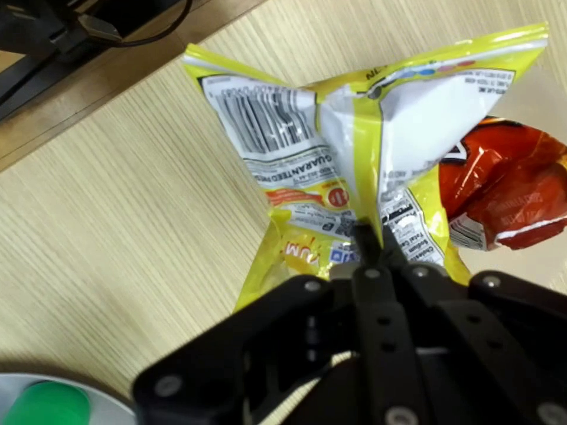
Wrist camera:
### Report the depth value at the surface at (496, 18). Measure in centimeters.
33.8 cm.

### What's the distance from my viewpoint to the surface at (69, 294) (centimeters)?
34.6 cm.

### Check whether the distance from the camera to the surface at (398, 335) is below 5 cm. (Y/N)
N.

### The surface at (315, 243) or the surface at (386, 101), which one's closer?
The surface at (386, 101).

